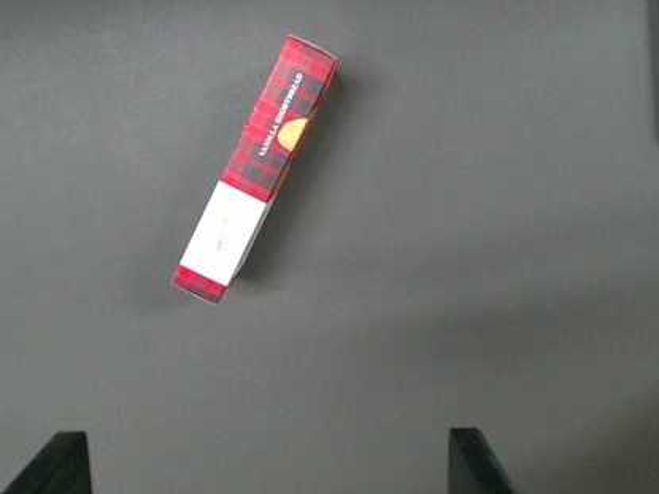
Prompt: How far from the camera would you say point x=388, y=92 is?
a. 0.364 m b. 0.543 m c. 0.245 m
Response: b.

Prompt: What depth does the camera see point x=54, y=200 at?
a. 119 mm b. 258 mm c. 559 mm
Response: c.

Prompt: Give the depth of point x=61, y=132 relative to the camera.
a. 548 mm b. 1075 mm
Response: a.

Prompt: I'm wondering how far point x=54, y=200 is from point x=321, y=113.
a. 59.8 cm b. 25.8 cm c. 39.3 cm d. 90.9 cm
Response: b.

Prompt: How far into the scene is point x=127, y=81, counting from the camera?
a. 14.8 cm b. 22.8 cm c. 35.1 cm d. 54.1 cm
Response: d.

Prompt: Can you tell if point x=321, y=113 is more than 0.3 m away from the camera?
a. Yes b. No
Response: a.

